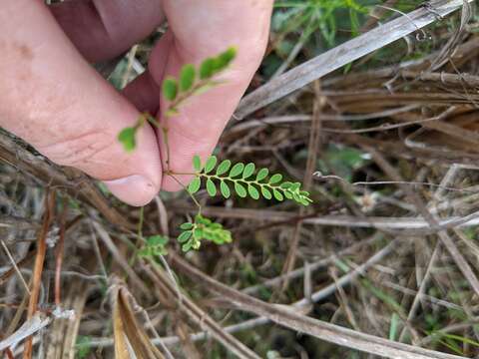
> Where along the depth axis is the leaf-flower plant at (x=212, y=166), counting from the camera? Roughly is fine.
The distance from the camera to the leaf-flower plant at (x=212, y=166) is 7 inches.
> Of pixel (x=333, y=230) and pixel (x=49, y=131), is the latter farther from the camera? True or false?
False.
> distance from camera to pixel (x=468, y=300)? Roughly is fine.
The image puts pixel (x=468, y=300) at a depth of 8 inches.
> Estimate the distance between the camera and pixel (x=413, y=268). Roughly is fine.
In camera coordinates, pixel (x=413, y=268) has a depth of 9 inches.
